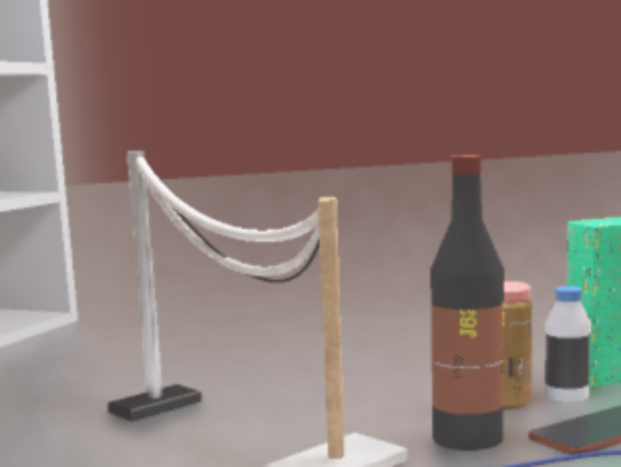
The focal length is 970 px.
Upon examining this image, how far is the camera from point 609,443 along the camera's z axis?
97.8 centimetres

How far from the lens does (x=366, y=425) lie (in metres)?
1.081

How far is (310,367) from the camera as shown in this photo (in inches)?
52.80

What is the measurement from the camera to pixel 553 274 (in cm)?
198.3

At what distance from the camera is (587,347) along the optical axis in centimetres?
113.8

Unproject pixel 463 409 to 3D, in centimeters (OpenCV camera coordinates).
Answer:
(15.8, 18.2, 98.2)

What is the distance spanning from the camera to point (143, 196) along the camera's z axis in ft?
3.751

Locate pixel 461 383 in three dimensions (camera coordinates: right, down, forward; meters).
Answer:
(0.155, 0.154, 0.979)

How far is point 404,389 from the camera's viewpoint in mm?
1216

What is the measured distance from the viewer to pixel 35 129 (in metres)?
1.678

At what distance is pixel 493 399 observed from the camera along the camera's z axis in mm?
987

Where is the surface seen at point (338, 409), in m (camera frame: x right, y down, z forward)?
(0.028, 0.172, 0.932)
